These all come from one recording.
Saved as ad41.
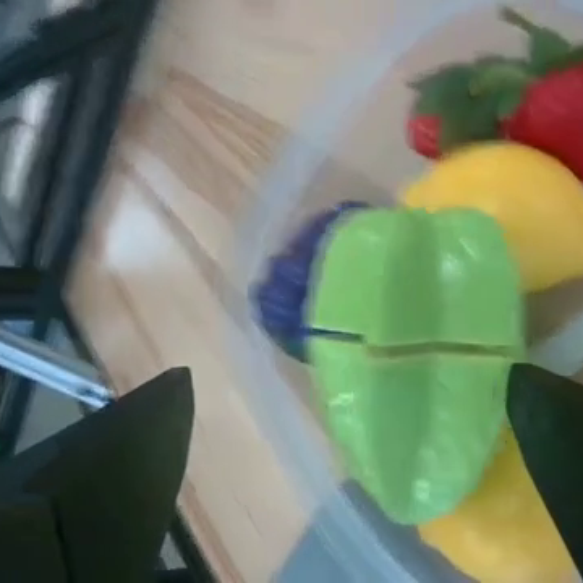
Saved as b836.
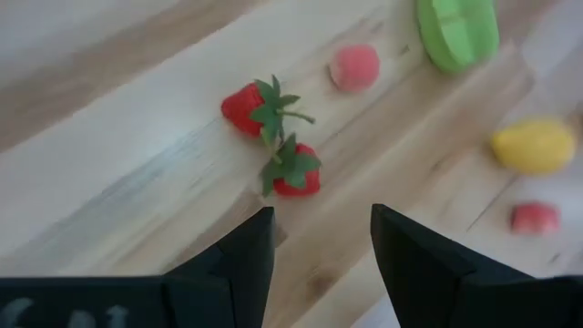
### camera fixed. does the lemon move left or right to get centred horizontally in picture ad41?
left

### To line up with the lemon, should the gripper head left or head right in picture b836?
right

